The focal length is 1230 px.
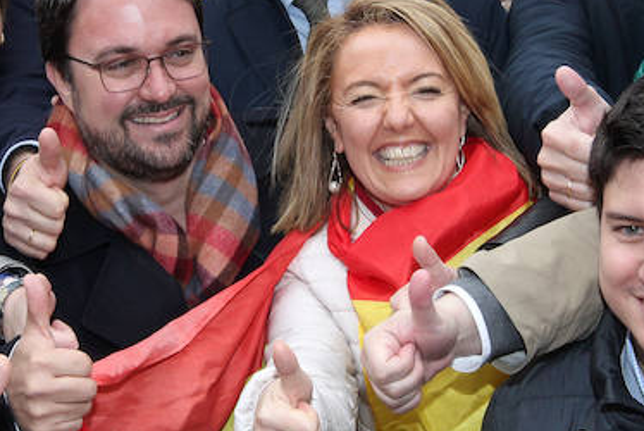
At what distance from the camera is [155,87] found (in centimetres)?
304

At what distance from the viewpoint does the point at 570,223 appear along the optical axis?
2.70 meters

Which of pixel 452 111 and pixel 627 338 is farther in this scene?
pixel 452 111

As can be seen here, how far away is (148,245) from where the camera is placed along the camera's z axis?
3.07m

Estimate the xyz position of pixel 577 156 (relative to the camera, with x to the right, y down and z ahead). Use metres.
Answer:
(0.56, -0.13, 2.78)

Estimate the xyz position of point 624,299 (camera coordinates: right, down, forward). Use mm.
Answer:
(582, 161, 2441)

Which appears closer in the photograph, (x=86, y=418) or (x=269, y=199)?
(x=86, y=418)

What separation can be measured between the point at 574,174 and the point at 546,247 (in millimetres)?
261

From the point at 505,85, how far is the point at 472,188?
47cm

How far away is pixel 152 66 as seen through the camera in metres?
3.06

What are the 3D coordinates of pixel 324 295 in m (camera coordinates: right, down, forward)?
(0.00, 0.19, 2.97)

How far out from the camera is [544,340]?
2528 millimetres

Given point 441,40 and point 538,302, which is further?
point 441,40

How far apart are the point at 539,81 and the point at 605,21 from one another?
0.51 m

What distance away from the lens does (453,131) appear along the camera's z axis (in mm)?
3047

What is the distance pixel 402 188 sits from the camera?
118 inches

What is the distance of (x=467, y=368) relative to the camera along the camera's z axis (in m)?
2.51

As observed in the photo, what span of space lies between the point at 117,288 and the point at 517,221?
0.97 meters

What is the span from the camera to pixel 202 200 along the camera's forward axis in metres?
3.15

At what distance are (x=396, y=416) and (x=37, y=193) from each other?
99 cm

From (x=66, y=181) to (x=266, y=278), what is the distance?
1.88ft
